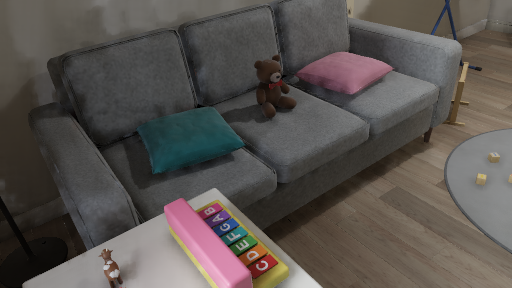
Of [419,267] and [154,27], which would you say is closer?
[419,267]

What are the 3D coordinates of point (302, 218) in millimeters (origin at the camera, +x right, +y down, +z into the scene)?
(216, 345, 1771)

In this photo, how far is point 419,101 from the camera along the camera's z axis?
1808mm

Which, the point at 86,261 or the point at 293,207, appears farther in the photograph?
the point at 293,207

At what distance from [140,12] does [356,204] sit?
135.3 centimetres

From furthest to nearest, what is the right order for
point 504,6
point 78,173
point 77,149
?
point 504,6 → point 77,149 → point 78,173

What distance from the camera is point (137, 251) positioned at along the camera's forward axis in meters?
0.995

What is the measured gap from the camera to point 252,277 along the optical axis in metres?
0.857

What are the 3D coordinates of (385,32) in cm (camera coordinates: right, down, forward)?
(70.8, -61.0, 208.9)

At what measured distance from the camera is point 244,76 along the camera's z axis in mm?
1867

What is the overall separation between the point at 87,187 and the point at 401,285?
45.59 inches

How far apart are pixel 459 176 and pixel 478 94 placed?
3.373ft

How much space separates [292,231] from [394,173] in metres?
0.674

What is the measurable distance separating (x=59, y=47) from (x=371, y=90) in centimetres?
142.1

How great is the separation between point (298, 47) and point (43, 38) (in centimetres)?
118.6

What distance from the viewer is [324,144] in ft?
5.022

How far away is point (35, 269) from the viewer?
161.6cm

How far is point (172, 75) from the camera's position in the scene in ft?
5.465

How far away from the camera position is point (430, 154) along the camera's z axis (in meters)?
2.111

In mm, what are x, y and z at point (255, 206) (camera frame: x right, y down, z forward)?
(-2, 237, 1450)

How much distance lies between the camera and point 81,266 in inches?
38.07

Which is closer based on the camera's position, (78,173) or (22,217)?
(78,173)

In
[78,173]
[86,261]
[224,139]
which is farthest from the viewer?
[224,139]
